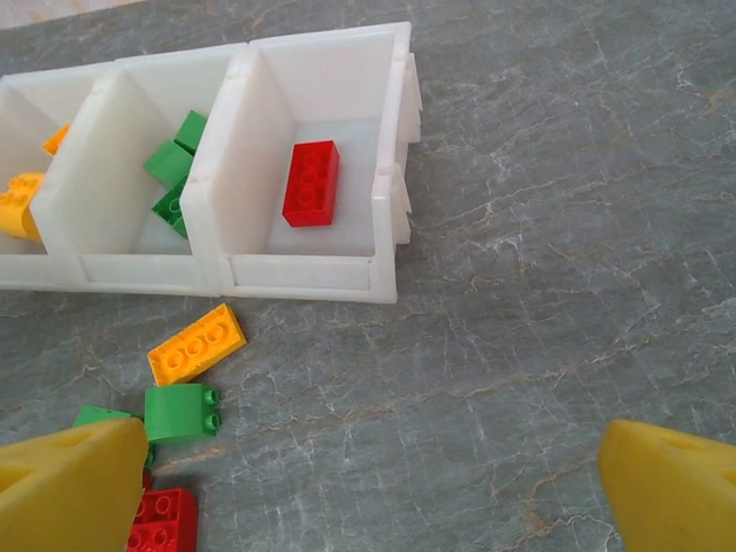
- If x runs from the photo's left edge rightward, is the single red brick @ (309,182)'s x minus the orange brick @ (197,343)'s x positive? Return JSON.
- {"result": "yes"}
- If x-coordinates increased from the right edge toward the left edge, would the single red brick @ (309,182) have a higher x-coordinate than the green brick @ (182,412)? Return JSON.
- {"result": "no"}
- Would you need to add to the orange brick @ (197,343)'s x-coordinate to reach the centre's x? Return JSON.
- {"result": "yes"}
